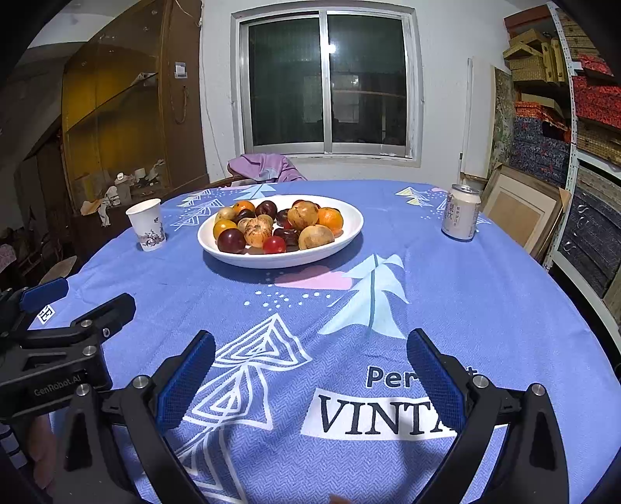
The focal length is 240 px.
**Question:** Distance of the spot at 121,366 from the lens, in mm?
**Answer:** 167

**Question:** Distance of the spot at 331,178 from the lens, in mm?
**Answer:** 1444

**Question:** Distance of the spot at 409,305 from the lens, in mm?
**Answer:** 241

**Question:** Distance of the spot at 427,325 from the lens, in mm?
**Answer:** 212

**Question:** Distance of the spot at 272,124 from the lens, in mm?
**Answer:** 1407

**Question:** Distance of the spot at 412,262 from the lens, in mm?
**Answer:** 312

